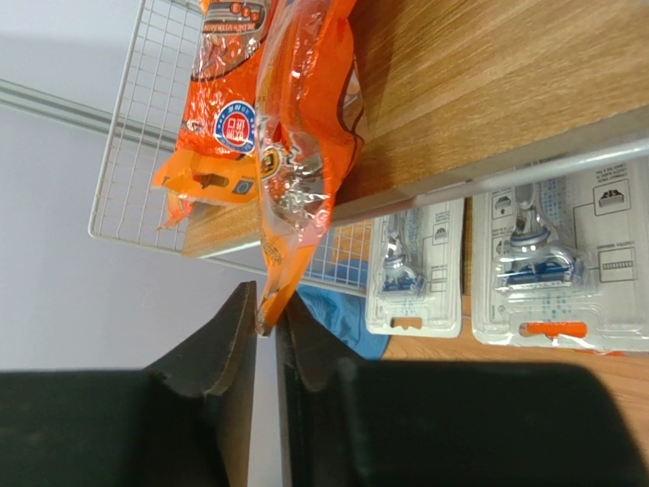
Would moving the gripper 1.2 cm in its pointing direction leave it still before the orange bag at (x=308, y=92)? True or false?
True
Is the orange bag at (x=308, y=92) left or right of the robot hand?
My answer: right.
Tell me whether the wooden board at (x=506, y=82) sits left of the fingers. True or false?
False
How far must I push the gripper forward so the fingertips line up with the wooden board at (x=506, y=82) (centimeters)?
I'd say 0.6 cm.
